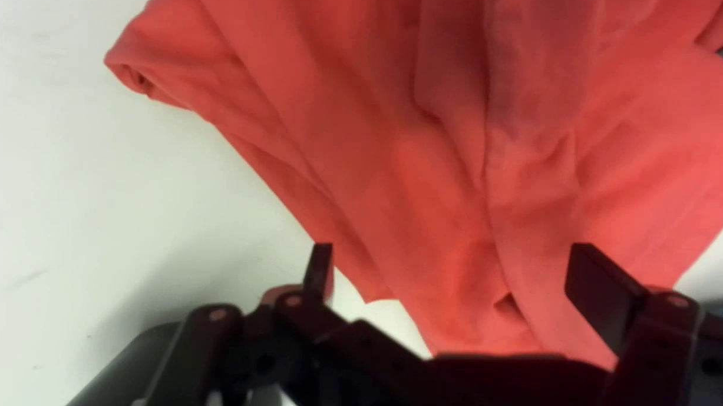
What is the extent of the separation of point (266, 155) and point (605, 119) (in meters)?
0.154

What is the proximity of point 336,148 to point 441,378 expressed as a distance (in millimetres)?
136

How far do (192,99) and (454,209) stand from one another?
0.134 m

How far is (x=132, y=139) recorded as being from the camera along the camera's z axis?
0.765 ft

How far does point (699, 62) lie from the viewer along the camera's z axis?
17.4cm

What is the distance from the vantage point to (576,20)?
0.147 metres

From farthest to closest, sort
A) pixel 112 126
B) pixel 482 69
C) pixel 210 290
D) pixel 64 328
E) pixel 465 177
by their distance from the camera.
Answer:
pixel 64 328, pixel 210 290, pixel 112 126, pixel 465 177, pixel 482 69

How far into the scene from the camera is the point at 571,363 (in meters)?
0.095

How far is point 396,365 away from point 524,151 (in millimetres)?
118

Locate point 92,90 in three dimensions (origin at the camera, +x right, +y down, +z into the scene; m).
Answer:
(-0.140, -0.058, 0.226)

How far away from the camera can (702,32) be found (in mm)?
172

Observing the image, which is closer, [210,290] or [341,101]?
[341,101]

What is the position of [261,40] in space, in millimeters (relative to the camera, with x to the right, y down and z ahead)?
(-43, -70, 185)

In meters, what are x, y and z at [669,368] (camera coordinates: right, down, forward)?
(0.060, 0.032, 0.083)

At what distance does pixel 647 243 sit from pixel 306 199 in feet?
0.516

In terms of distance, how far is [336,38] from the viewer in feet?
0.612

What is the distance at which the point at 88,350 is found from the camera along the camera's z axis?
0.977 feet

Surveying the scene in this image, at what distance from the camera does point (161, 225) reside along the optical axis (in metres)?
0.251

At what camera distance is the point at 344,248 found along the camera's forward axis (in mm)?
224

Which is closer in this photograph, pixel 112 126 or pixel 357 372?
pixel 357 372

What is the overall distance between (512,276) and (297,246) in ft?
0.381

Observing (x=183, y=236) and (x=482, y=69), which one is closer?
(x=482, y=69)

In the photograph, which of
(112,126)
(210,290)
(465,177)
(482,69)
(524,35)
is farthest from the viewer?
(210,290)
